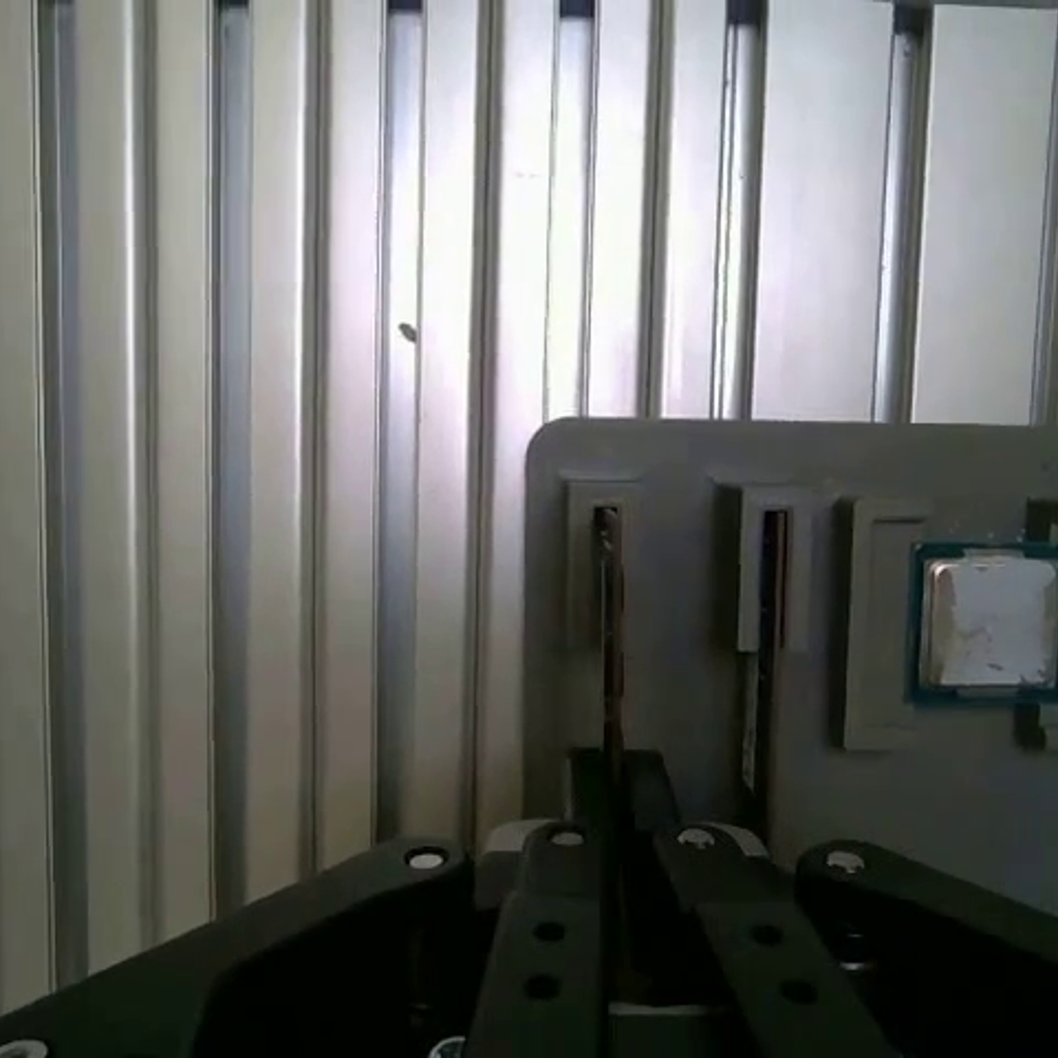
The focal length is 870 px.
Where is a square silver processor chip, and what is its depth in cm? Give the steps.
Location: (990, 633)
Endpoints: (987, 692), (994, 549)
Size in the image = √((994 - 987)² + (692 - 549)²) = 143 px
True size ≈ 3.2 cm
Depth = focal length × true size / size in the image = 870 × 3.2 / 143 = 19.5 cm
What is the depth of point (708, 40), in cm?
20.0
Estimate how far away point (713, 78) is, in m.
0.20
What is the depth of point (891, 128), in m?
0.20
